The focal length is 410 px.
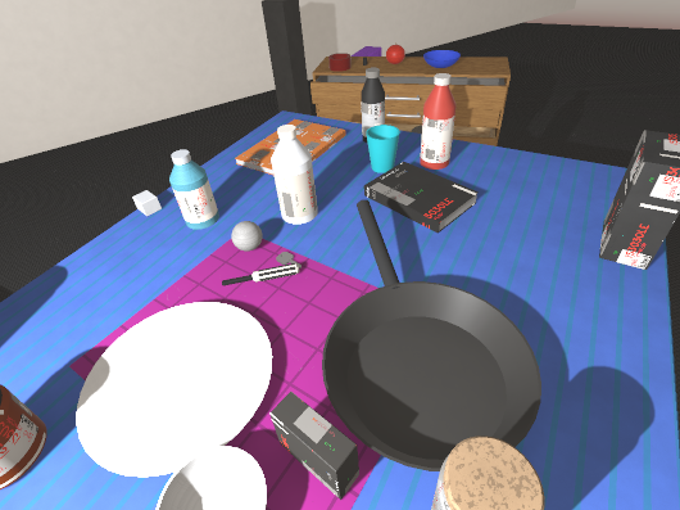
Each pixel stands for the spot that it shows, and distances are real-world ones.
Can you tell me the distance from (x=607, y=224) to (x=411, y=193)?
316 millimetres

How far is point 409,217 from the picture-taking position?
28.97 inches

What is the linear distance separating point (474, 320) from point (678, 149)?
352mm

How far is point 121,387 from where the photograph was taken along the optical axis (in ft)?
1.685

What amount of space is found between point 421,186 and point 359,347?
362 millimetres

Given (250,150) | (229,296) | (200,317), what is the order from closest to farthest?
1. (200,317)
2. (229,296)
3. (250,150)

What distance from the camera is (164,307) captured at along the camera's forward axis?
2.020 ft

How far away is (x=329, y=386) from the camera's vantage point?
45.8cm

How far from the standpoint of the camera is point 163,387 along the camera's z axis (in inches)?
20.19

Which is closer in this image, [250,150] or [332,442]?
[332,442]

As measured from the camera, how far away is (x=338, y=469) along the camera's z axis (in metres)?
0.369

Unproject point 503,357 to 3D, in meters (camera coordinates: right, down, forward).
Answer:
(0.197, 0.123, 0.503)

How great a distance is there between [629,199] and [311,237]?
475mm

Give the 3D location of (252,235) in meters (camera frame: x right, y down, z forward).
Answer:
(-0.144, -0.032, 0.667)

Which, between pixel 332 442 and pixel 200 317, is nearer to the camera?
pixel 332 442

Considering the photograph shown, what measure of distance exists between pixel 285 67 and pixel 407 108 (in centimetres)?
84.0

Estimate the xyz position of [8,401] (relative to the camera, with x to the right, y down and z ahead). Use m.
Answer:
(-0.343, 0.151, 0.425)

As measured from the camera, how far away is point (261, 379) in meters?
0.500

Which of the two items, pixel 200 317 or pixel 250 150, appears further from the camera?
pixel 250 150

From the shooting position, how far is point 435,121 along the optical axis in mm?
786

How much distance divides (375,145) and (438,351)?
448 millimetres

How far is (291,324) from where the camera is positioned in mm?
578

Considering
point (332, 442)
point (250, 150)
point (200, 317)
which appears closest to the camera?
point (332, 442)
